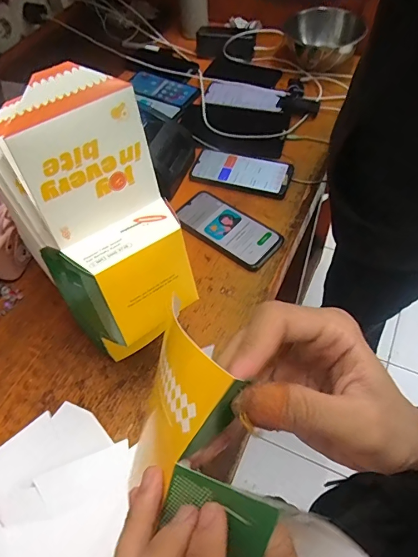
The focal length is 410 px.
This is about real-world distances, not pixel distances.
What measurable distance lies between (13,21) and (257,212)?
776 millimetres

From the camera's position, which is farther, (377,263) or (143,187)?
(377,263)

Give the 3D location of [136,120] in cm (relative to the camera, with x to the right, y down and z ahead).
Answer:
(-6.2, -13.4, 34.9)

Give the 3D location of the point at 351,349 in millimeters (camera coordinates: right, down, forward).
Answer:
(68, 34, 196)

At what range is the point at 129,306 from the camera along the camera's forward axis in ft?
1.229

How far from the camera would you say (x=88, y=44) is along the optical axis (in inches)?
37.26

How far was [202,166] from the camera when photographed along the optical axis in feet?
2.472

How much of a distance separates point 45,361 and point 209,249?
0.283m

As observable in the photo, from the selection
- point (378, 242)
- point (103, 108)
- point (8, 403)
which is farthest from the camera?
point (378, 242)

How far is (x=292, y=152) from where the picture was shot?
0.761 m

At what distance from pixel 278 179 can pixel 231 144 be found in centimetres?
13.4

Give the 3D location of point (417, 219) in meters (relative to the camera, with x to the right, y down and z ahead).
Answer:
(0.288, -0.081, 0.565)

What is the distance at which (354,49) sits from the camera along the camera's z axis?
91.3 cm

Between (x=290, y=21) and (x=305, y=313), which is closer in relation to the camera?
(x=305, y=313)

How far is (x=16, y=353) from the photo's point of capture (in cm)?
54.9

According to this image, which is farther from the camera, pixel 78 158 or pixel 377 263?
pixel 377 263

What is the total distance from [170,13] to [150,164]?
2.936 feet

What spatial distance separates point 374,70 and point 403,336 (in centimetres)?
121.0

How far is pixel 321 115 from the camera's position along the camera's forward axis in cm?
81.9

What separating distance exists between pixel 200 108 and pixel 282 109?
0.171 metres

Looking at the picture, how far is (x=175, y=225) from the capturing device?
375 millimetres

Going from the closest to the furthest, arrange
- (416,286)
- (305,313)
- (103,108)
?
(305,313), (103,108), (416,286)

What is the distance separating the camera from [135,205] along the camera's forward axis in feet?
1.296
